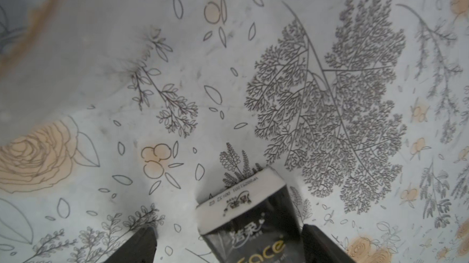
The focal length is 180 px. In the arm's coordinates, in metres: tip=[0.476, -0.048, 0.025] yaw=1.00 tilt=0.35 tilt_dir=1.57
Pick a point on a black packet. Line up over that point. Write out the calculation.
Black packet: pixel (253, 234)
Going straight down, the gripper lands at: (224, 233)
Error right in the image ~ 0.010 m
Error up in the image ~ 0.008 m
Image right, in the arm's axes = (cos(yaw), sin(yaw)) = (cos(1.00), sin(1.00)) = (0.540, 0.841)
Image up, in the arm's axes = (-sin(yaw), cos(yaw)) = (-0.841, 0.540)
Move = error right * image right + error up * image up = 0.010 * (0.540, 0.841) + 0.008 * (-0.841, 0.540) = (-0.001, 0.013) m
New position = tip + move = (0.476, -0.048) + (-0.001, 0.013) = (0.475, -0.035) m
Distance to move = sqrt((-0.001)**2 + 0.013**2) = 0.013 m
Already lined up (within 0.02 m)? 0.013 < 0.02, so yes
